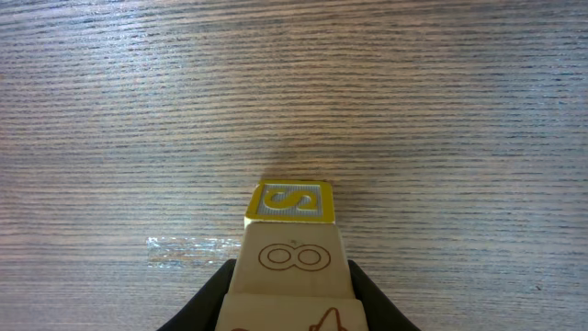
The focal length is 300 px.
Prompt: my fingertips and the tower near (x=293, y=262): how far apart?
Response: 0.7 in

